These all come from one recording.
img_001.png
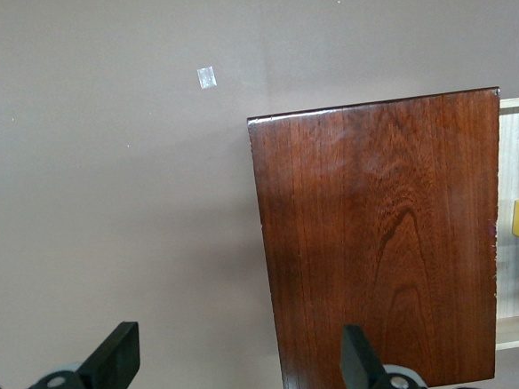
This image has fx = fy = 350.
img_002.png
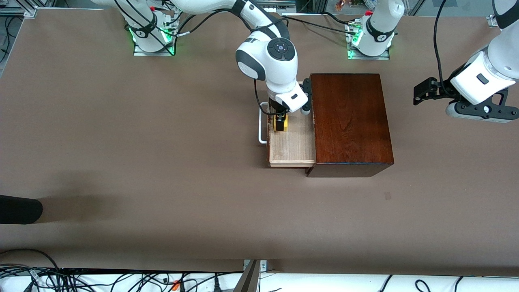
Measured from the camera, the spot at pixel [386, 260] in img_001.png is 375 millimeters away.
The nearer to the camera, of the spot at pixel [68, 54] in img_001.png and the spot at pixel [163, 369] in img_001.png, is the spot at pixel [68, 54] in img_001.png.
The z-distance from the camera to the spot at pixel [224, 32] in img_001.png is 526 millimeters.
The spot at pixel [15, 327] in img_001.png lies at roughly 614 millimeters from the camera.
